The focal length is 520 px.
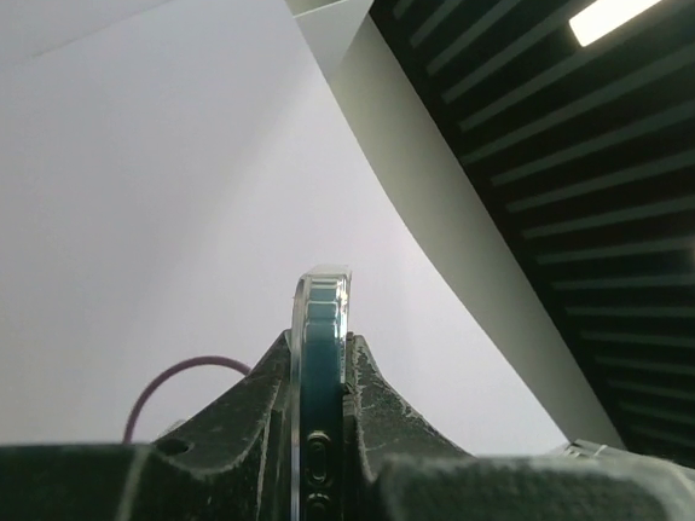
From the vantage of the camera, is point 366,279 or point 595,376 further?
point 595,376

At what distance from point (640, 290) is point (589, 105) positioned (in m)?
0.858

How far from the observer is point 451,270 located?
2.510m

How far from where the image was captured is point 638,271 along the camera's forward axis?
85.61 inches

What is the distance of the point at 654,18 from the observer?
5.177 feet

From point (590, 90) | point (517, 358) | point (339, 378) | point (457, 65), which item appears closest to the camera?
point (339, 378)

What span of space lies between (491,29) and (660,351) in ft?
5.235

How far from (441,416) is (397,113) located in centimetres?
195.1

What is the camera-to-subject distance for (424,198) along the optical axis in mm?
2529

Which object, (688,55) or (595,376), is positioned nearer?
(688,55)

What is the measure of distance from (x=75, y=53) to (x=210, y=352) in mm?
504

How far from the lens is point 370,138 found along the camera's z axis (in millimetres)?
2480

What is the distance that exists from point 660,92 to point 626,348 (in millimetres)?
1272

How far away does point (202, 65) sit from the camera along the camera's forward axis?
85.9 centimetres

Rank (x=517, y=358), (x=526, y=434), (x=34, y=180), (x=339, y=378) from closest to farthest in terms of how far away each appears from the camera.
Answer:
(x=339, y=378) < (x=34, y=180) < (x=526, y=434) < (x=517, y=358)

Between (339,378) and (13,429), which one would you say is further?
(13,429)

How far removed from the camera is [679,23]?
155.7 centimetres

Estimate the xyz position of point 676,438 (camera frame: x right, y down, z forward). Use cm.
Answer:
(161.4, 87.2, 251.6)

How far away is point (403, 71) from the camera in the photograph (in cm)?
261.7

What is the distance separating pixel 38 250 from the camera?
733mm

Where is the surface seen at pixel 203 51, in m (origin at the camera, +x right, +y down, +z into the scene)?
(-0.240, -0.349, 0.862)

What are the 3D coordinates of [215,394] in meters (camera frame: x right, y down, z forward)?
(-0.197, 0.201, 0.779)

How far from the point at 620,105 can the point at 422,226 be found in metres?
0.981
